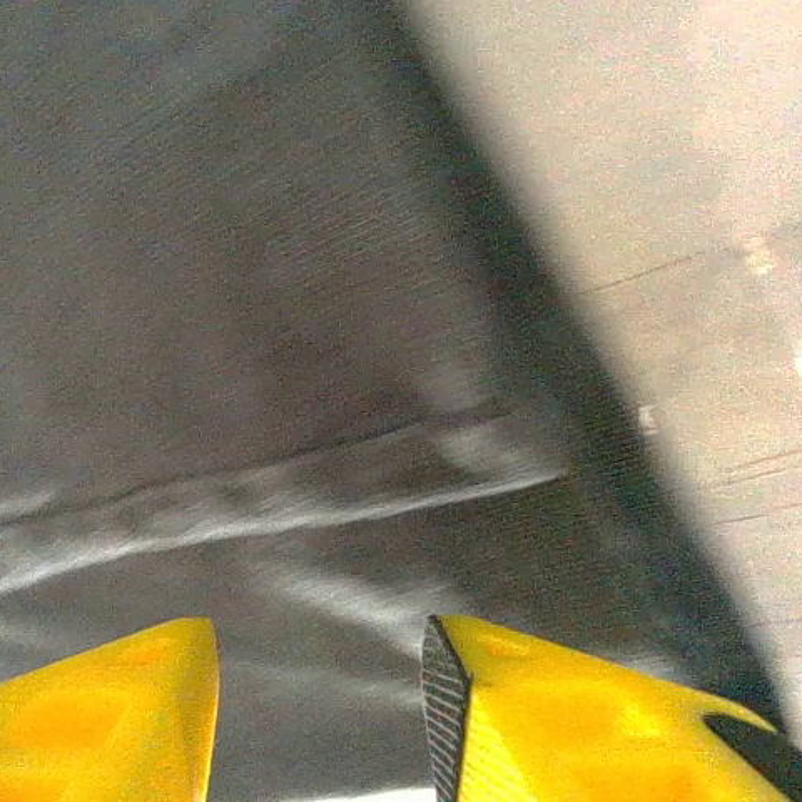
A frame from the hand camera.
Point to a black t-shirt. (119, 336)
